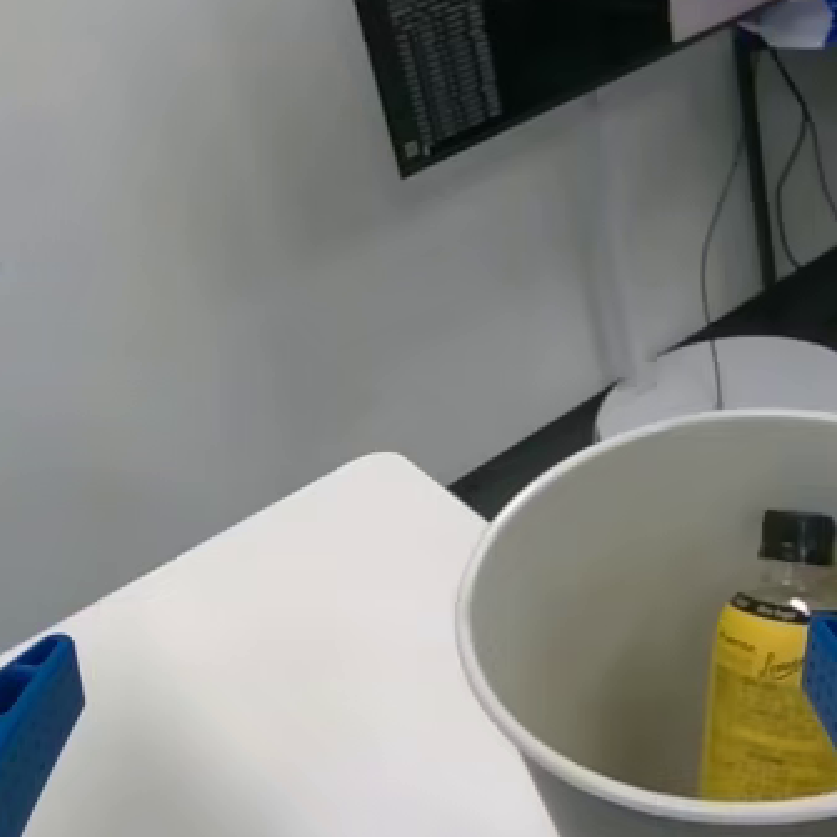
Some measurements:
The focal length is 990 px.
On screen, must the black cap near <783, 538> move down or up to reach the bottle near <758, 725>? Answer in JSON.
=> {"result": "down"}
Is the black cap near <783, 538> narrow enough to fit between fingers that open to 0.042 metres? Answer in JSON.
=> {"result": true}
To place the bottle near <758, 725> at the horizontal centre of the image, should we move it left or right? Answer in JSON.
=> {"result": "left"}
